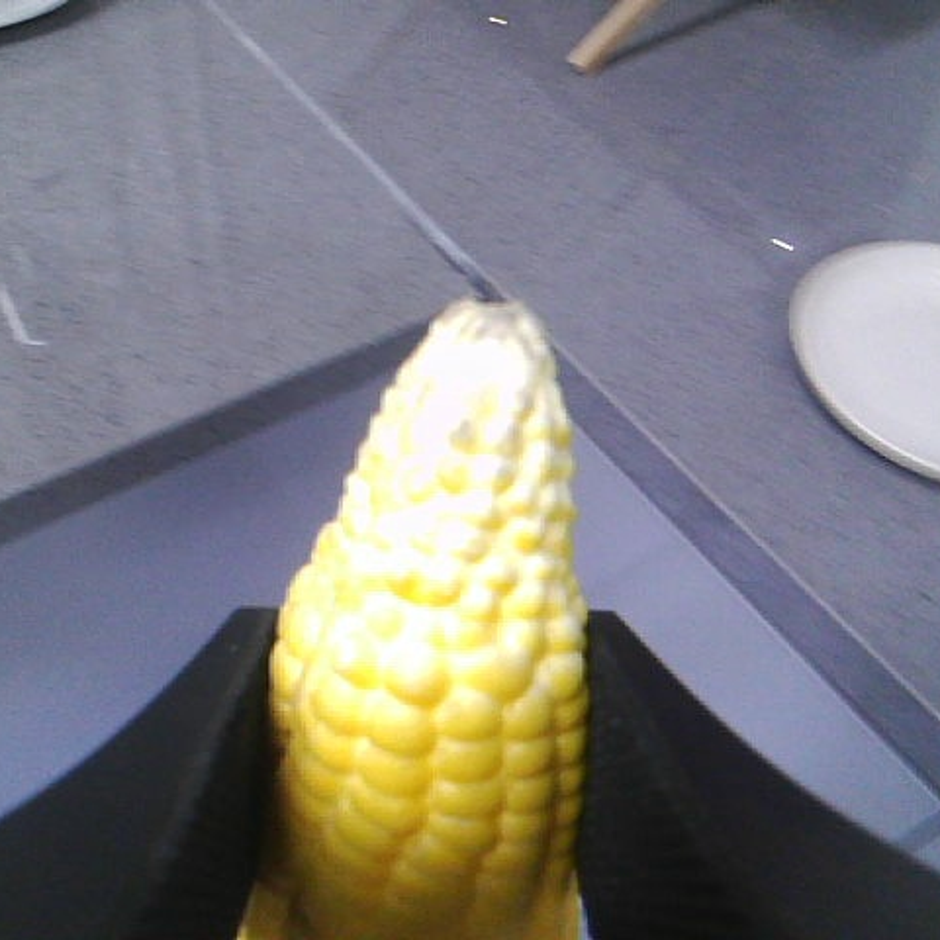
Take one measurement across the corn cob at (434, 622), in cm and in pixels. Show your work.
True span ≈ 3.4 cm
Opposite edges: (280, 617), (583, 628)
Apparent span = √((583 − 280)² + (628 − 617)²) = 303 px
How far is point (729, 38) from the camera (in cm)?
88.0
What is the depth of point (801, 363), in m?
0.621
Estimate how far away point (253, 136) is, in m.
0.762
